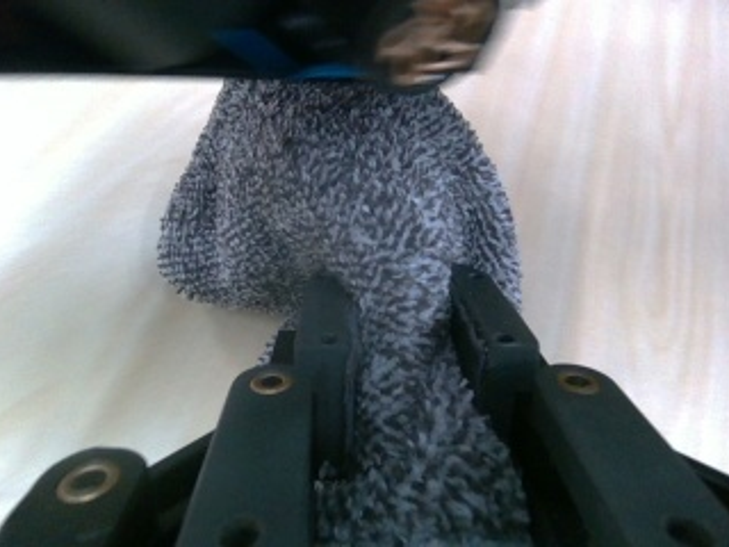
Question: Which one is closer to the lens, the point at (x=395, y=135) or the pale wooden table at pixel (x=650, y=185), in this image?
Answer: the point at (x=395, y=135)

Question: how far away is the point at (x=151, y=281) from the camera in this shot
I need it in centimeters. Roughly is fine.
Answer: 15cm

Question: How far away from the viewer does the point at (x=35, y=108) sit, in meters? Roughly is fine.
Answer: 0.17m

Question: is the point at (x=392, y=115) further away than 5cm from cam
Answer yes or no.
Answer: yes

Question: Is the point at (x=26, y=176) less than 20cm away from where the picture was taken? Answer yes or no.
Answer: yes

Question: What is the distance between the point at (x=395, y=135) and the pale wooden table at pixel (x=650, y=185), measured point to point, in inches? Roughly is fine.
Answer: 7in

